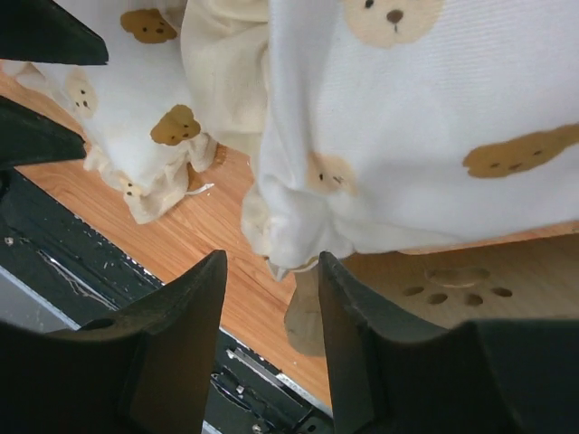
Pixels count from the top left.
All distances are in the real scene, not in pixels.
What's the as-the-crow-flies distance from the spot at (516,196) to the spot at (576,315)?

65 mm

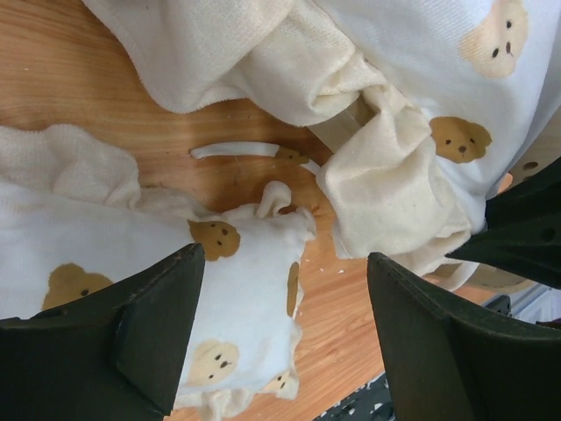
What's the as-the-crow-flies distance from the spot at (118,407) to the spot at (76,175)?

139 mm

